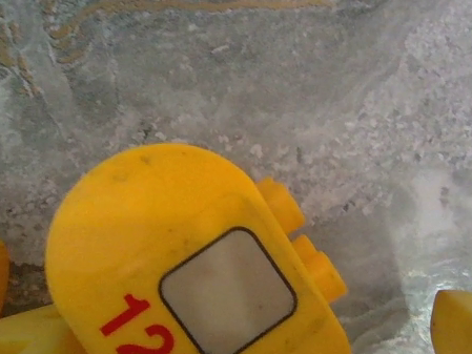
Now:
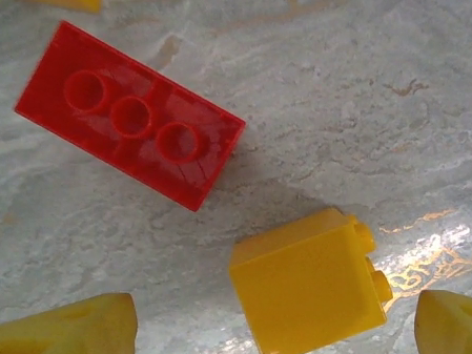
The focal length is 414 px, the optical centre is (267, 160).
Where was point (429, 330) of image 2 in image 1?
on the gripper
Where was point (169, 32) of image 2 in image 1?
out of view
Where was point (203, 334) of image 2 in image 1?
out of view
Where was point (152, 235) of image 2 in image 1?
out of view
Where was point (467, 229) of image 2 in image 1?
out of view
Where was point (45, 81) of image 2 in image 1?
out of view
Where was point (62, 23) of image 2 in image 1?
out of view
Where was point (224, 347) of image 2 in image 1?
out of view
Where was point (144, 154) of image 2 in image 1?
out of view
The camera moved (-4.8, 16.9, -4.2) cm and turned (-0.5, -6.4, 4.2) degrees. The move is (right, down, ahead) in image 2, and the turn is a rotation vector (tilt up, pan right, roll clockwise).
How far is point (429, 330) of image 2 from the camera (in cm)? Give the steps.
Same point in image 1: it moves with the camera, so can't triangulate
Depth by eye ≈ 8.6 cm
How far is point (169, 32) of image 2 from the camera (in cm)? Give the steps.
Same point in image 1: out of view, so can't triangulate
Depth by eye ≈ 14.6 cm
